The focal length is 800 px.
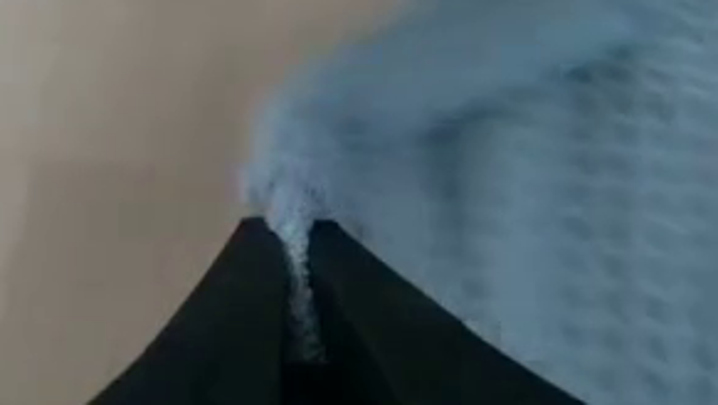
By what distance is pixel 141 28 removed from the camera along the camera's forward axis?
0.191 metres

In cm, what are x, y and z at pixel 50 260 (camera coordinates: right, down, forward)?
(-6.7, 1.3, 16.7)

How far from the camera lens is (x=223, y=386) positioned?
65mm

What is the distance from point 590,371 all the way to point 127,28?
129 mm

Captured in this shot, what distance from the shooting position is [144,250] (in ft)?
0.550

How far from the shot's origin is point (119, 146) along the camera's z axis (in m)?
0.178

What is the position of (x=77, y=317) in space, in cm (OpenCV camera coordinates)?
(-5.8, 2.4, 16.2)

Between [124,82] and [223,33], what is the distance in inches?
1.05

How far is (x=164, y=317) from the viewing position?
16.2 cm

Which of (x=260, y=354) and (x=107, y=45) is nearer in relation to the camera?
(x=260, y=354)

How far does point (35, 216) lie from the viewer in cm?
17.1

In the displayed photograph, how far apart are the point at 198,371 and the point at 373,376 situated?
0.016 meters

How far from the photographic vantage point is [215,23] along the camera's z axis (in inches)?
7.51

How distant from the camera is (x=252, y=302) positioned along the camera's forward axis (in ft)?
0.263

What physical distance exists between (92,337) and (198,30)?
77mm

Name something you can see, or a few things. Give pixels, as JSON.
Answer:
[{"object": "grey towel", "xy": [294, 191]}]
